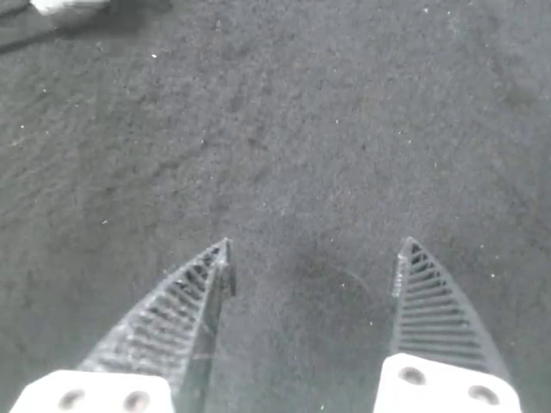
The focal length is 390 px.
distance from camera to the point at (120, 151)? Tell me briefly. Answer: The depth is 168 millimeters.
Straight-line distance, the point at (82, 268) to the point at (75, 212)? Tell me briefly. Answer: Roughly 24 millimeters.
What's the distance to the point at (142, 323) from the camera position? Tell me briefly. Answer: Roughly 91 millimeters from the viewpoint.
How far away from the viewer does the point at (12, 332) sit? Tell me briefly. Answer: I'd estimate 155 millimeters.
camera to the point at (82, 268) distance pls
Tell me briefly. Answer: It's about 159 millimeters away.
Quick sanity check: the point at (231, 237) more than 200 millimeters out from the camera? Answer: no
